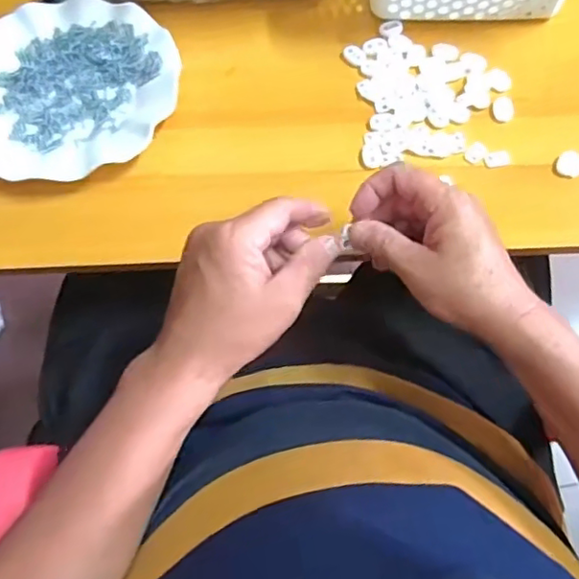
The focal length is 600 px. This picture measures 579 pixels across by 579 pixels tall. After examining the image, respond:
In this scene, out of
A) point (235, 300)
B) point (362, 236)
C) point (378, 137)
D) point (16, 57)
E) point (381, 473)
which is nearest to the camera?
point (381, 473)

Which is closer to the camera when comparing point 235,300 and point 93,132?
point 235,300

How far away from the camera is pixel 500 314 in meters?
0.347

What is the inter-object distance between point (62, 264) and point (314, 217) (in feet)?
0.692

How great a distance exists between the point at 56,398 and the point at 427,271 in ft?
1.050

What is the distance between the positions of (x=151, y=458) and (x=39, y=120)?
0.319 metres

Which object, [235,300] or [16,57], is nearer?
[235,300]

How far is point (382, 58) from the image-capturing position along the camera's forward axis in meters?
0.511

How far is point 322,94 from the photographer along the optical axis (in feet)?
1.686

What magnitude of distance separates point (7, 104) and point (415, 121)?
34.3 cm

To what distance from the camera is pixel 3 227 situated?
1.623ft

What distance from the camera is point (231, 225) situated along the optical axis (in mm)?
360

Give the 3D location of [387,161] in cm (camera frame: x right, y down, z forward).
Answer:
(8.3, -10.6, 47.9)

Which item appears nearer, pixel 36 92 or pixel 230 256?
pixel 230 256

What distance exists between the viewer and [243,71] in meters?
0.517

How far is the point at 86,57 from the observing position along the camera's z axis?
53.2 cm

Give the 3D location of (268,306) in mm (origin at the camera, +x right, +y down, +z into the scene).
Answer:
(-10, 9, 361)

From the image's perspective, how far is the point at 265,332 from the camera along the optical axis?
1.183ft

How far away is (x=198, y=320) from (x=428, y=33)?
1.156 ft

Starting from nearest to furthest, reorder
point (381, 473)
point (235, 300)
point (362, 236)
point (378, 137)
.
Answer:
point (381, 473) → point (235, 300) → point (362, 236) → point (378, 137)

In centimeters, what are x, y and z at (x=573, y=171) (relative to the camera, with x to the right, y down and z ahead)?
(23.0, -9.6, 45.1)

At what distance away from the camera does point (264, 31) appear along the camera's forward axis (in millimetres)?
536

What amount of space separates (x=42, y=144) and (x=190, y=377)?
271 mm
